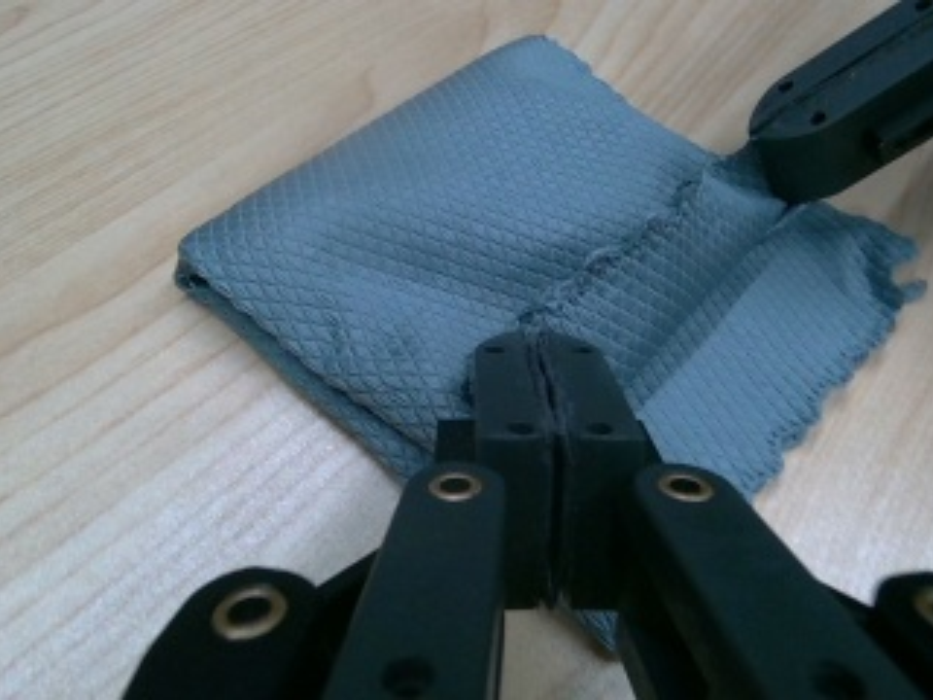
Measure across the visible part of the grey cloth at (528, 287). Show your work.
True size: about 10.7 cm
Edges: (306, 163), (798, 438)
Size in pixels = sqrt((798 - 306)^2 + (438 - 163)^2) = 564 px
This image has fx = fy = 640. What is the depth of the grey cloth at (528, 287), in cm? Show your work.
Distance from the camera = focal length * true size / size in pixels = 640 * 10.7 / 564 = 12.1 cm
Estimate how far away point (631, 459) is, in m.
0.075
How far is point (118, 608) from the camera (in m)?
0.104
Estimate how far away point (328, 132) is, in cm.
16.8
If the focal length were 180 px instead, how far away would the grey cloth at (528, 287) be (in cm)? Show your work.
Distance from the camera = focal length * true size / size in pixels = 180 * 10.7 / 564 = 3.4 cm
